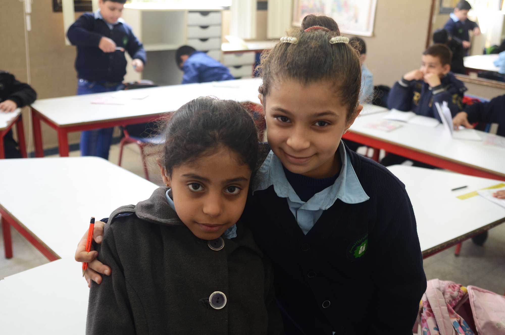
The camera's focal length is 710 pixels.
<question>How far from the camera would you say the open notebook seen at x=411, y=118 is in feet? Leave out the unit.</question>
<answer>10.8</answer>
<question>Give me the direct distance from point x=424, y=7 to the open notebook seen at x=411, y=118. Give it in feet. Leave out the unit.</question>
<answer>4.6</answer>
<question>Identify whichever of point x=262, y=216 and point x=424, y=7 lies farther from the camera.</question>
<answer>point x=424, y=7</answer>
<question>Determine whether point x=170, y=248 is located at a distance greater than 4 ft from the camera.</question>
<answer>Yes.</answer>
<question>Looking at this photo, what's the depth of point x=402, y=87 in feet? Leave out the unit.</question>
<answer>11.5</answer>
